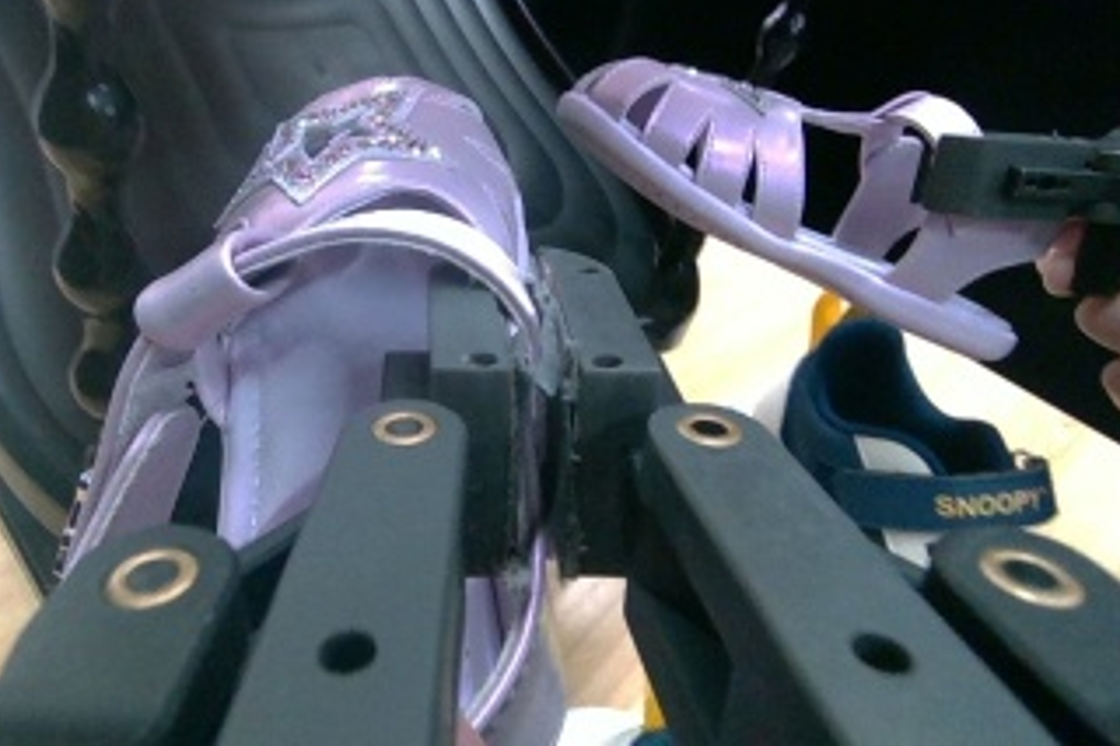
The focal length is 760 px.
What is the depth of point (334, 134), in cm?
14.6
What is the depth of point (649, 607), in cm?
7.9
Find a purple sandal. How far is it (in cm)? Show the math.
Pixel: (691, 131)
Edge pixels: (618, 63), (1020, 261)
Apparent size = sqrt((1020 - 618)**2 + (261 - 63)**2) = 448 px
Actual size ~ 14.6 cm
Distance = focal length * actual size / apparent size = 760 * 14.6 / 448 = 24.8 cm
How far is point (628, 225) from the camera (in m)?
0.332
